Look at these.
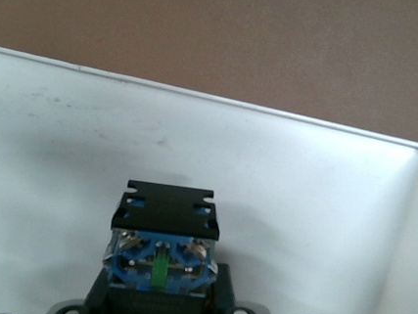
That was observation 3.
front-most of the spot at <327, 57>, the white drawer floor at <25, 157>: white drawer floor at <25, 157>
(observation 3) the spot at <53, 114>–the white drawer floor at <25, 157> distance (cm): 2.9
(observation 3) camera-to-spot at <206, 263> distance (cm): 12.9
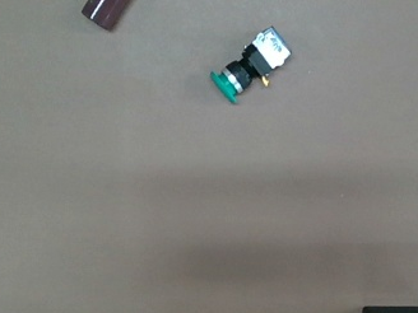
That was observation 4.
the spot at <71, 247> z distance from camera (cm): 54.9
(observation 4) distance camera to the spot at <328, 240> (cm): 52.9
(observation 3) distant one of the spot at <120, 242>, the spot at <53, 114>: spot at <53, 114>
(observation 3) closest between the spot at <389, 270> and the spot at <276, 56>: spot at <389, 270>
